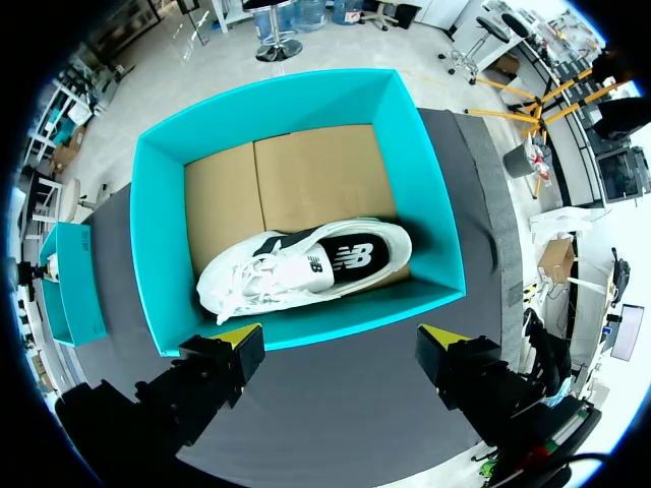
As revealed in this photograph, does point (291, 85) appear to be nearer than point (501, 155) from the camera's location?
Yes

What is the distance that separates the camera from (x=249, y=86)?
0.595 feet

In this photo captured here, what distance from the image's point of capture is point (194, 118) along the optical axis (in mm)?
192

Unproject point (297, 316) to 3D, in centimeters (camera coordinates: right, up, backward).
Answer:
(-5.6, -8.4, -25.9)

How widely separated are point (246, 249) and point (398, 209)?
0.768 feet

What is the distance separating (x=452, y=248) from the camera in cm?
21.2

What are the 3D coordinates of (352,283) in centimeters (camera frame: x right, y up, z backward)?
(1.2, -3.8, -24.5)

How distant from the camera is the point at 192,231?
0.297 m

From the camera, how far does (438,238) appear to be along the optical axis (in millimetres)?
236

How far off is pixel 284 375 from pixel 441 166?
18.84 inches

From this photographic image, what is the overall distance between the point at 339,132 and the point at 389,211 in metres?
0.161

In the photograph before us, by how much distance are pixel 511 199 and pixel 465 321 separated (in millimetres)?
305

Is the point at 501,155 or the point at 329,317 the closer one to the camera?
the point at 329,317

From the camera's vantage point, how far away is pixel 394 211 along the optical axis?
1.102 ft

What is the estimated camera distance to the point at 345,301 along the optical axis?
0.950 feet

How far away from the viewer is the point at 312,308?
284mm

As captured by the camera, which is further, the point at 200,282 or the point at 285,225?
the point at 285,225

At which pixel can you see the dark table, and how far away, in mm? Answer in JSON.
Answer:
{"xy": [336, 417], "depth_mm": 325}
